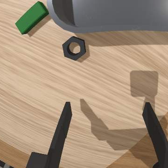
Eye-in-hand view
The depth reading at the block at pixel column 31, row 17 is 125 mm.
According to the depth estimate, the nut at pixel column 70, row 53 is 147 mm from the camera.
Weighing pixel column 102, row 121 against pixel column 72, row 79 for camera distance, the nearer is pixel column 72, row 79.
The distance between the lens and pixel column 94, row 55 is 154 mm.
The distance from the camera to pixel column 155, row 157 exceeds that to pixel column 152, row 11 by 139 mm.
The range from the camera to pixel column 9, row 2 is 128 mm.
